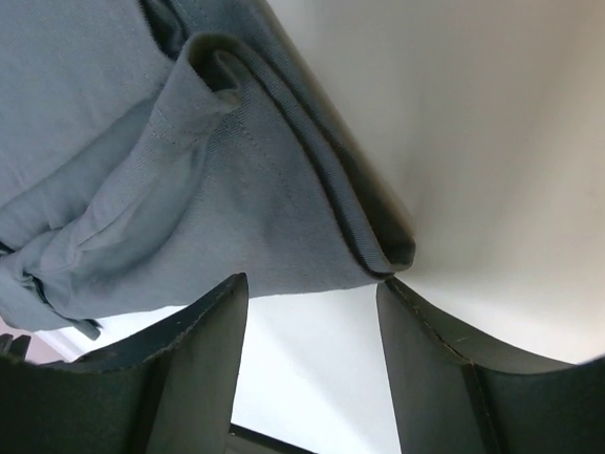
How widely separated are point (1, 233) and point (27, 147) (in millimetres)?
173

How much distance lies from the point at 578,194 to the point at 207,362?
4.21 inches

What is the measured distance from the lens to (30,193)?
0.256 m

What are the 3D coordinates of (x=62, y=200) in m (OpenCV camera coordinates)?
(-0.145, -0.015, 0.239)

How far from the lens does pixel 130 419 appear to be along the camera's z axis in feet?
0.195

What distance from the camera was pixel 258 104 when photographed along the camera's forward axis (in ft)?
0.391

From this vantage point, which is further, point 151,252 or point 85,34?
point 151,252

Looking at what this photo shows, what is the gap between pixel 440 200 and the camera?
4.94 inches

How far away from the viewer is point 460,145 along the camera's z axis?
0.366 ft

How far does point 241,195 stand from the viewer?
0.147 m

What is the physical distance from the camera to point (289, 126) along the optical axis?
0.404 ft

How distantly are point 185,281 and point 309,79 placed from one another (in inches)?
4.97

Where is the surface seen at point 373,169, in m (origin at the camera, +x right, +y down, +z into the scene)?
(0.022, -0.018, 0.129)

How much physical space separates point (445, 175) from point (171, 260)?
0.134m

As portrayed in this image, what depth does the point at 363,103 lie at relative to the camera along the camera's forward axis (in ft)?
0.383

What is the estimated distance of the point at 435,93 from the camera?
0.348ft

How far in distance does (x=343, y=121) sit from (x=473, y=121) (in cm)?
3.7

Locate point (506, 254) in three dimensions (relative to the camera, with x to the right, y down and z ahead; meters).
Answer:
(0.065, 0.009, 0.126)

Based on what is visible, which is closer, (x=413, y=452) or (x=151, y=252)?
(x=413, y=452)

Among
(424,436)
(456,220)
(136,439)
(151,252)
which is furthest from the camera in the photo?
(151,252)

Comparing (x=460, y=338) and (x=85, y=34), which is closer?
(x=460, y=338)

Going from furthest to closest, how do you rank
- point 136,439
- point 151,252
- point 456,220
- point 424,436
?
point 151,252 → point 456,220 → point 424,436 → point 136,439
